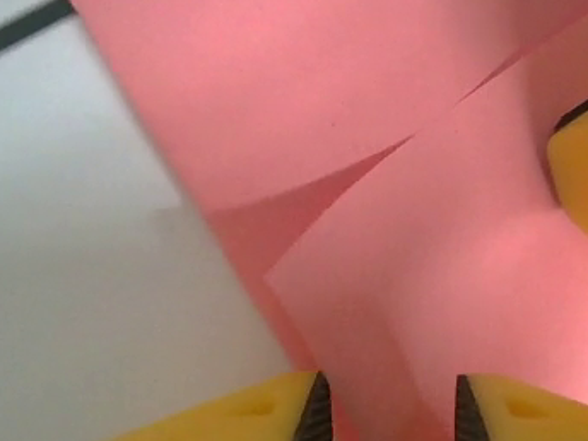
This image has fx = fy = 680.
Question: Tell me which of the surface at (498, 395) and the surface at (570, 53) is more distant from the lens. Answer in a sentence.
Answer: It's the surface at (570, 53).

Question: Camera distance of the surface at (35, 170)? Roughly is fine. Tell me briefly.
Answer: Somewhere near 11 cm.

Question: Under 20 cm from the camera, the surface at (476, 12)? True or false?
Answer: True.

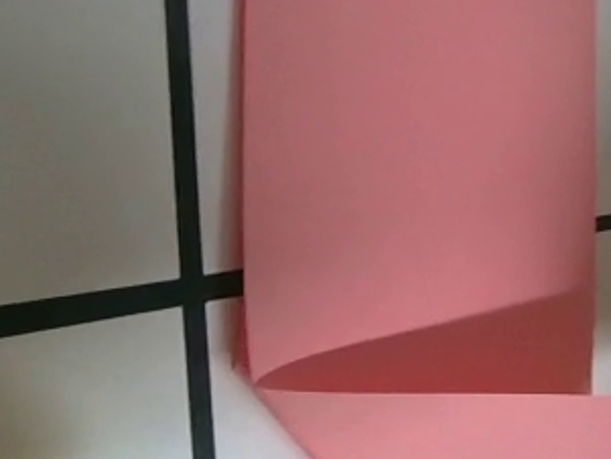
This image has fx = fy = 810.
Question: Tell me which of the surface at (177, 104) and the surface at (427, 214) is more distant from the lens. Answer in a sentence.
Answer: It's the surface at (427, 214).

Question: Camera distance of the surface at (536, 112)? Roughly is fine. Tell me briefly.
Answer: Somewhere near 17 cm.

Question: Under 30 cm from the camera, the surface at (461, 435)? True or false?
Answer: True.

